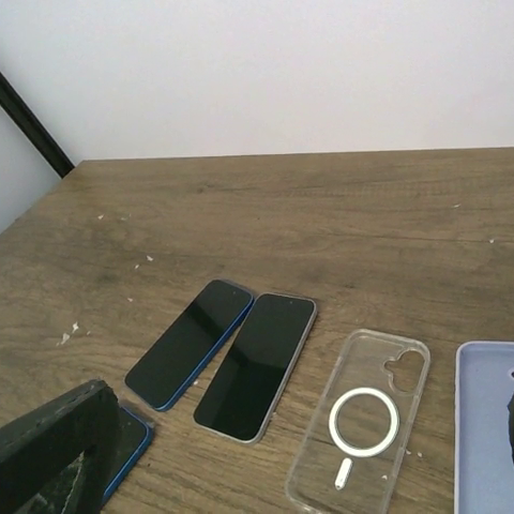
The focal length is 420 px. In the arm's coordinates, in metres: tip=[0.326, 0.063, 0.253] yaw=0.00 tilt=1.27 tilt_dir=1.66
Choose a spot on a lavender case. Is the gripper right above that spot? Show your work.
Lavender case: pixel (496, 428)
Where the gripper would land: below the picture
Error right in the picture ≈ 0.074 m
Error up in the picture ≈ 0.089 m
Picture right, in the arm's axes = (cos(yaw), sin(yaw)) = (cos(0.00), sin(0.00)) = (1.000, 0.000)
Picture up, in the arm's axes = (-sin(yaw), cos(yaw)) = (0.000, 1.000)
Move = error right * picture right + error up * picture up = 0.074 * (1.000, 0.000) + 0.089 * (0.000, 1.000) = (0.074, 0.089) m
Target = tip + move = (0.326, 0.063) + (0.074, 0.089) = (0.400, 0.152) m
Distance to move = sqrt(0.074^2 + 0.089^2) = 0.116 m
Lined up (within 0.02 m)? 0.116 >= 0.02, so no
